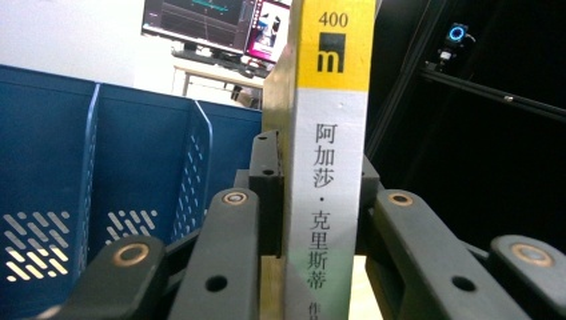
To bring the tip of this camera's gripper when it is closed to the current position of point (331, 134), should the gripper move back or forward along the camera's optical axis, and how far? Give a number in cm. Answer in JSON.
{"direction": "back", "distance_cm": 3.5}

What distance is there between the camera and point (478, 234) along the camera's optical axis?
1.270 metres

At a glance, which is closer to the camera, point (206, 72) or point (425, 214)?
point (425, 214)

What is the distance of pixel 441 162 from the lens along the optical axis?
55.92 inches

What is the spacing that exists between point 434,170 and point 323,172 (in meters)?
1.571

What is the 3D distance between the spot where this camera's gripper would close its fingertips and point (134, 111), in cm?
21.8

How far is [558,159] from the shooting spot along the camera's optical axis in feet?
3.344

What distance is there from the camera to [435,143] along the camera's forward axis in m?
1.436

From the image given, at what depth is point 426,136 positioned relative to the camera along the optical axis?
1475mm

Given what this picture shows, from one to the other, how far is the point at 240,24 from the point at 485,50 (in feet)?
4.147

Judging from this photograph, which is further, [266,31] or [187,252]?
[266,31]

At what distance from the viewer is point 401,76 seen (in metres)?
1.507

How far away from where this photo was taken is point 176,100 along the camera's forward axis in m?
0.280

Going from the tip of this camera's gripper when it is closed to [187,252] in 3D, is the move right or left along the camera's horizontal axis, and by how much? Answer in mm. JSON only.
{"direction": "left", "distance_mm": 29}

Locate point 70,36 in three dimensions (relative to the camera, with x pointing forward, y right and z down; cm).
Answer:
(142.3, -105.5, -61.3)

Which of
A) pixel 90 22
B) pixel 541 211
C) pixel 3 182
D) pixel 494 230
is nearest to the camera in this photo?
pixel 3 182

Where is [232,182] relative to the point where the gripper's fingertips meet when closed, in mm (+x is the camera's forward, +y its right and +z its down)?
(244, -65, 31)

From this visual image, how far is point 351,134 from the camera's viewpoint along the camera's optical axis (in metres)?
0.073

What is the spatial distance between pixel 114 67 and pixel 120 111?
1.573 meters

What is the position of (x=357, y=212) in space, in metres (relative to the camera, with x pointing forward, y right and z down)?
(0.076, 0.019, 0.014)

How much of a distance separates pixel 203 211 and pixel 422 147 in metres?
1.493

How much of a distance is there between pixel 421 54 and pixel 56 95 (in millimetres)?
1501

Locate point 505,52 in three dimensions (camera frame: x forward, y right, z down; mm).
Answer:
(1139, 882, -427)

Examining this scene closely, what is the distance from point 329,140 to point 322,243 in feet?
0.089

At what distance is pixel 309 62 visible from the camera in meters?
0.071

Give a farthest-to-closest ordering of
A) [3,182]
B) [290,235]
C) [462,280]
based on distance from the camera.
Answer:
1. [3,182]
2. [290,235]
3. [462,280]

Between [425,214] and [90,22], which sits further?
[90,22]
